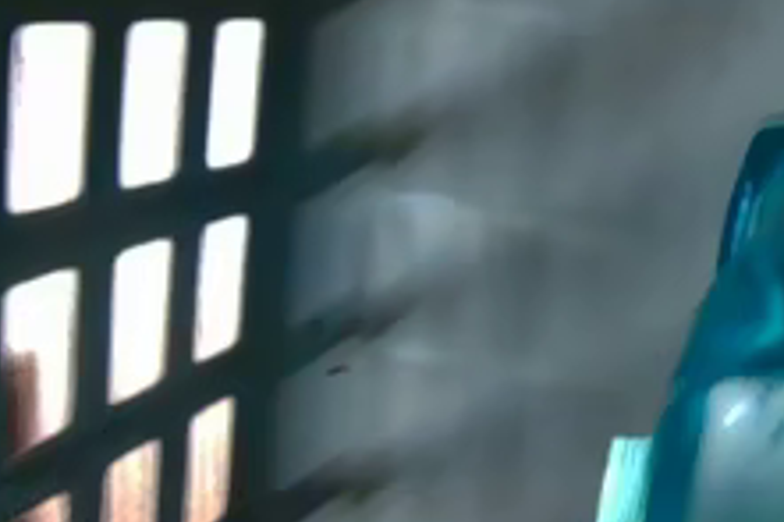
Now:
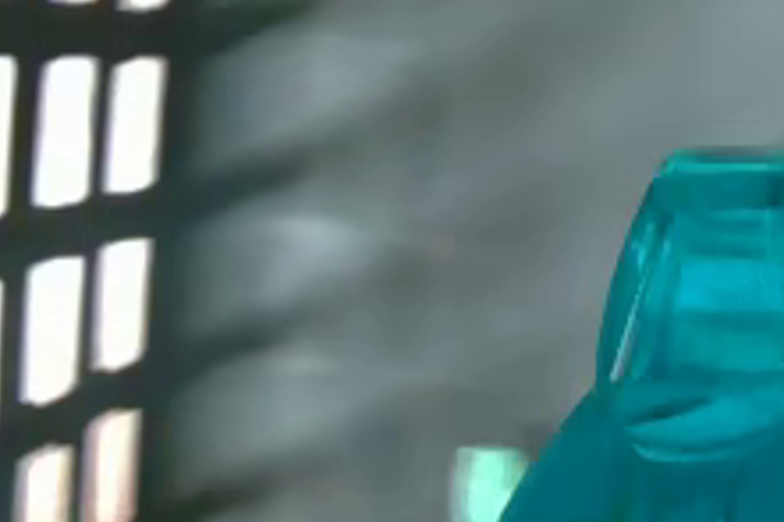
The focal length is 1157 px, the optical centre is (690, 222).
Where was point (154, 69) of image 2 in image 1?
[256, 31]
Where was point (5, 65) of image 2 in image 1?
[82, 36]
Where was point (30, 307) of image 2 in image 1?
[116, 301]
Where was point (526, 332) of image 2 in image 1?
[658, 330]
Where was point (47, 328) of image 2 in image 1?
[136, 322]
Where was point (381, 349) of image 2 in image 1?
[499, 342]
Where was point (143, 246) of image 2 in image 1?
[244, 225]
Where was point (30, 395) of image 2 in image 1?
[117, 396]
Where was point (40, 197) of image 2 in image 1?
[127, 180]
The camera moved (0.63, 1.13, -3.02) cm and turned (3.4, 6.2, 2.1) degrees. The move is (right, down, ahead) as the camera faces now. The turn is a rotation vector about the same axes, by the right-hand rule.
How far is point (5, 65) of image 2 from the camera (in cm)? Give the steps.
Match in image 1: (82, 36)
Lens distortion: small
Corrected for the turn = (82, 36) rotated by (-3.4, -6.2, -2.1) degrees = (-88, 122)
Shift in x = -88 - 5 = -93 px
Pixels from centre = -88 - 690 = -778 px
Depth = (focal length × move right - pixels from centre × move ahead) / shift = (1157 × 0.63 - (-778) × (-3.02)) / (-93) = (728.91 - 2349.56) / (-93) = -1620.65 / (-93) = 17.4 cm
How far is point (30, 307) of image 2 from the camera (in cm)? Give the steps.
Match in image 1: (116, 301)
Lens distortion: small
Corrected for the turn = (116, 301) rotated by (-3.4, -6.2, -2.1) degrees = (-49, 403)
Shift in y = 403 - 307 = 96 px
Pixels from centre = 403 - 222 = 181 px
Depth = (focal length × move down - pixels from centre × move ahead) / shift = (1157 × 1.13 - 181 × (-3.02)) / 96 = (1307.41 - (-546.62)) / 96 = 1854.03 / 96 = 19.3 cm
